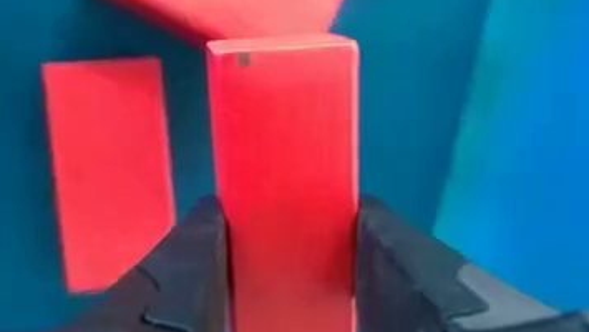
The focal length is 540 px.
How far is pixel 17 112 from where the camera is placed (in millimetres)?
142

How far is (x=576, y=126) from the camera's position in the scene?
0.702 feet

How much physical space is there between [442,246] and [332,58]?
3.5cm

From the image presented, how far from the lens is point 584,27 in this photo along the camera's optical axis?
0.209 m

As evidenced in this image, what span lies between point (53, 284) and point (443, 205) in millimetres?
135

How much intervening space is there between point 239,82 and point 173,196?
8.3cm

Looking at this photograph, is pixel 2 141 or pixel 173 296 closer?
pixel 173 296

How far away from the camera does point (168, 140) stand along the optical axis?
14.5cm

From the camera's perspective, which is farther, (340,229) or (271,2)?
(271,2)

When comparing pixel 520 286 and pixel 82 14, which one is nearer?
pixel 82 14

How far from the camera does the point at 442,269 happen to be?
0.251 ft

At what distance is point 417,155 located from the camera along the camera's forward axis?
0.195m

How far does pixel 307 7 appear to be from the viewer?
5.36 inches

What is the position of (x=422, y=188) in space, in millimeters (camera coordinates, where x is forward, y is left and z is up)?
(198, -45, -8)

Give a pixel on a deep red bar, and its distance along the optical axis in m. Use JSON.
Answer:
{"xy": [284, 186], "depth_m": 0.095}

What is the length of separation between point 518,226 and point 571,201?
0.023m

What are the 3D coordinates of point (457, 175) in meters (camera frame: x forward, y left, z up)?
(0.203, -0.058, -0.003)

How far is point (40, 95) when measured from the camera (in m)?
0.143
